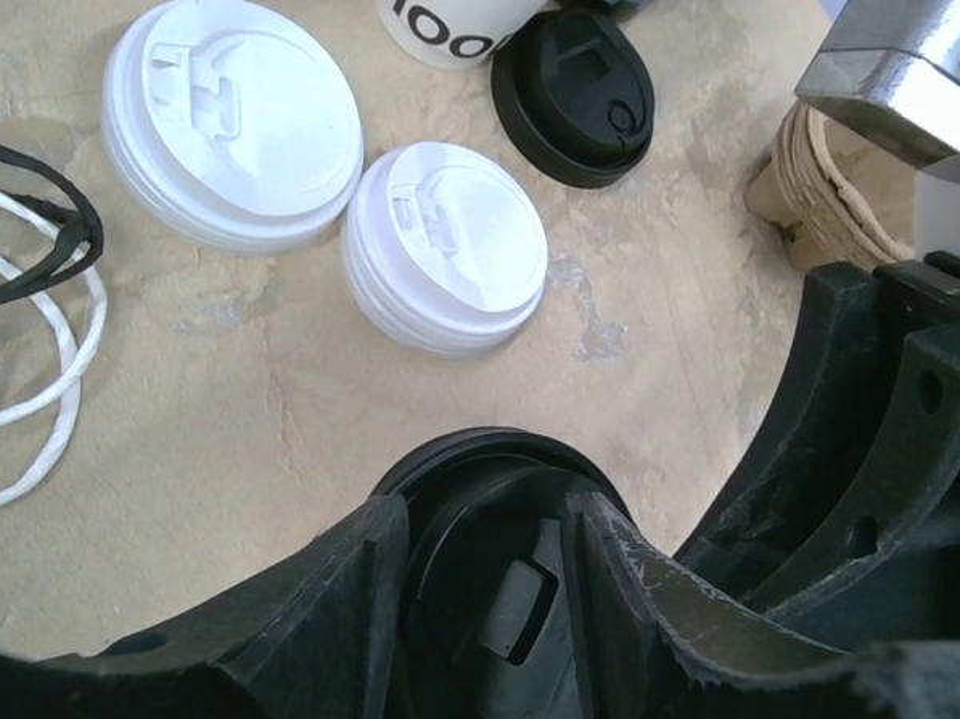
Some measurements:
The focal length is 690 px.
In a straight line, is the white cup located at x=459, y=44 more than 10 cm from where the gripper's fingertips are? Return JSON. Answer: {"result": true}
Hey, can you tell whether the black lid located at x=571, y=87 is left or right of the gripper in this picture? Return JSON. Answer: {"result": "right"}
Suppose the gripper extends 38 cm forward. Do the fingertips end up beyond the point level with the black lid located at x=571, y=87? Return JSON. Answer: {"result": true}
